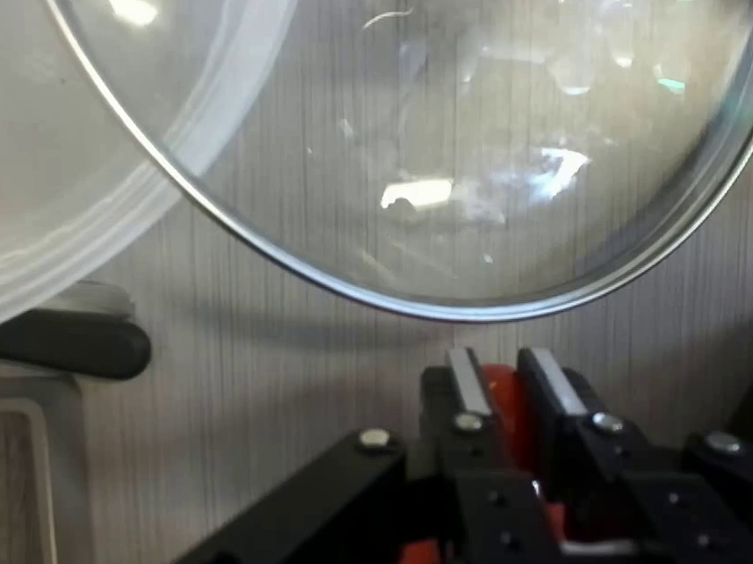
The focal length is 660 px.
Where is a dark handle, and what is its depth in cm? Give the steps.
Location: (91, 345)
Opposite edges: (44, 368), (54, 311)
Span in pixels = √((54 - 44)² + (368 - 311)²) = 58 px
True span ≈ 1.9 cm
Depth = focal length × true span / span in pixels = 660 × 1.9 / 58 = 21.6 cm
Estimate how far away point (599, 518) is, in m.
0.117
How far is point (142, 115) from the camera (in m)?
0.221
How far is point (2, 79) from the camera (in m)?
0.221
